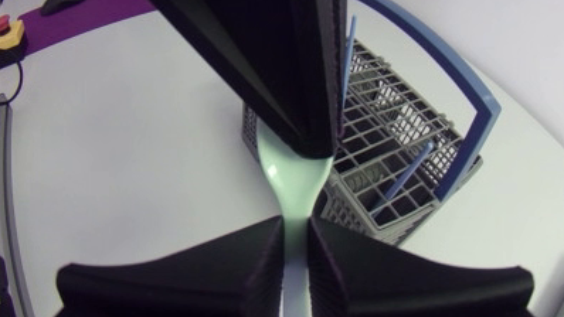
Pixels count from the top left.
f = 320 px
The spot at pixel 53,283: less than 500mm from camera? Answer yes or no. yes
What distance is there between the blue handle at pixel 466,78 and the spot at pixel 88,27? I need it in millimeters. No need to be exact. 655mm
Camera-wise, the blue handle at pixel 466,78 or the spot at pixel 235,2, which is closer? the spot at pixel 235,2
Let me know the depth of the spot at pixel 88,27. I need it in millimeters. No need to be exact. 527mm
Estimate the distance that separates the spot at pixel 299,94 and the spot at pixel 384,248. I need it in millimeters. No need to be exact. 44mm
